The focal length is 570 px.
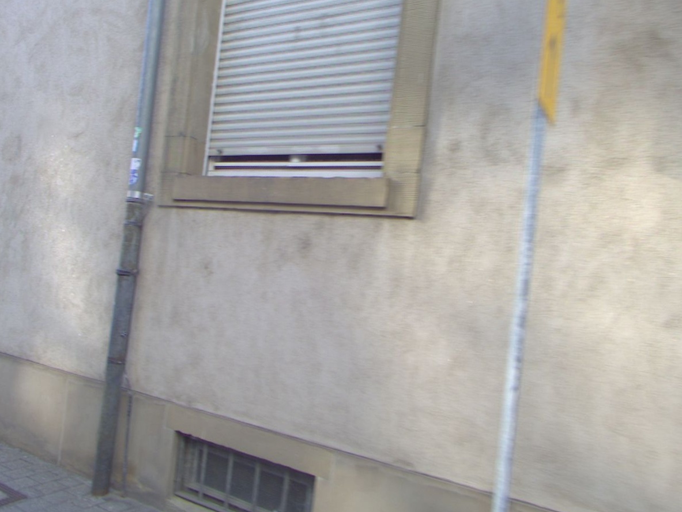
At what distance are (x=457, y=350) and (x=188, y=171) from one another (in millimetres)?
1942

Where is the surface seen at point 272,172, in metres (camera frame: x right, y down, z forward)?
(-0.42, -0.48, 3.42)

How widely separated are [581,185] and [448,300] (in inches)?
28.5

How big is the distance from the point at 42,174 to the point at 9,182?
431 millimetres

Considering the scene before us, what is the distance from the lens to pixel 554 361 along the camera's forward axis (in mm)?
2434

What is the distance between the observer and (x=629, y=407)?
7.53ft

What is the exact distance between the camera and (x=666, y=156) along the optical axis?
7.72ft

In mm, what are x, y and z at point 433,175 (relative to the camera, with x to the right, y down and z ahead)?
(426, -359, 2746)

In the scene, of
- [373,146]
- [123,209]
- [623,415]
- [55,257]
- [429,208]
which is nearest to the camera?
[623,415]

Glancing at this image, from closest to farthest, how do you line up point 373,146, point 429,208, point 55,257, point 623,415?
point 623,415 → point 429,208 → point 373,146 → point 55,257

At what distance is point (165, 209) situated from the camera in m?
3.48

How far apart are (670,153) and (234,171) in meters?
2.30

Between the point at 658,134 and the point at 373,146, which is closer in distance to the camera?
the point at 658,134

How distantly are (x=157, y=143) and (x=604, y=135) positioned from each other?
8.28 feet

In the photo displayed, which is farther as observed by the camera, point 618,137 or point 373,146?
point 373,146

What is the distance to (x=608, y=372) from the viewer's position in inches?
92.0

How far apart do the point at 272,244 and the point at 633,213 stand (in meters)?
1.71

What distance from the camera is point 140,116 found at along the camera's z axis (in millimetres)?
3469

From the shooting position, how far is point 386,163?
2.92 m

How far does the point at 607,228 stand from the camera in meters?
2.42

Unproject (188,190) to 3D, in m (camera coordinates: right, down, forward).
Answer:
(-0.92, -0.38, 3.38)

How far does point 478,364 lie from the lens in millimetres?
2550

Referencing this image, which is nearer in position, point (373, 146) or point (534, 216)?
point (534, 216)
